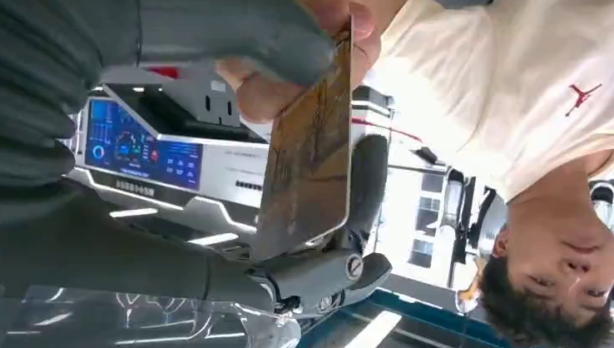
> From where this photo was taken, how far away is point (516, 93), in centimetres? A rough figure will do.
Its depth is about 53 cm.
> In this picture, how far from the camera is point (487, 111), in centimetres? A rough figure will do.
I'd estimate 55 cm.
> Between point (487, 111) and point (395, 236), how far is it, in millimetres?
roughly 5427 mm
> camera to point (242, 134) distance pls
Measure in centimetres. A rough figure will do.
Looks like 128 cm.
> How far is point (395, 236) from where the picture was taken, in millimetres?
Around 5745 mm.
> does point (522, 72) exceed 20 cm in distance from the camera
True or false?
true
